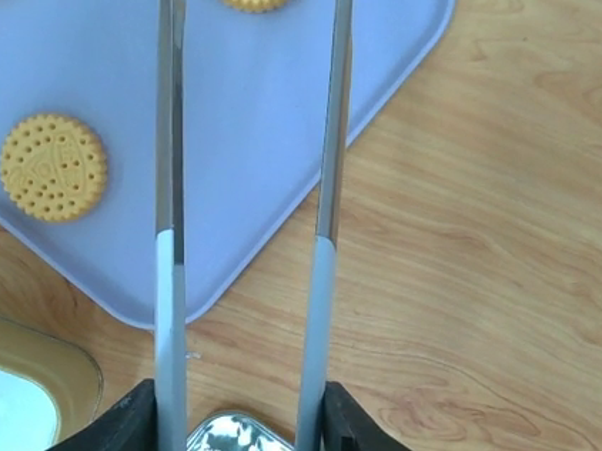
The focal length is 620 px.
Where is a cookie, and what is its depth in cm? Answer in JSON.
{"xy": [52, 156], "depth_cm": 27.6}
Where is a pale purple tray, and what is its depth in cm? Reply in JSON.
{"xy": [43, 49], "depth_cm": 27.8}
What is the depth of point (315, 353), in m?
0.14
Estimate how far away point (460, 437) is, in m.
0.31
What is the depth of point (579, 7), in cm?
27.8
